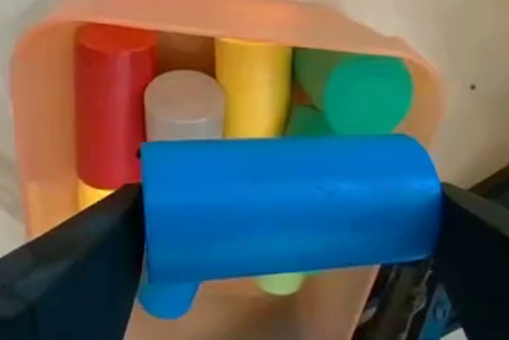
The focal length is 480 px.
Which wording, farther from or closer to, turns 'the blue cylinder at (x=291, y=204) is ___ the lens than the yellow block at (x=253, y=64)' into an incorrect statement?
Farther from.
If the blue cylinder at (x=291, y=204) and the yellow block at (x=253, y=64) swapped places, would the blue cylinder at (x=291, y=204) end up closer to the camera than it is now?
No.
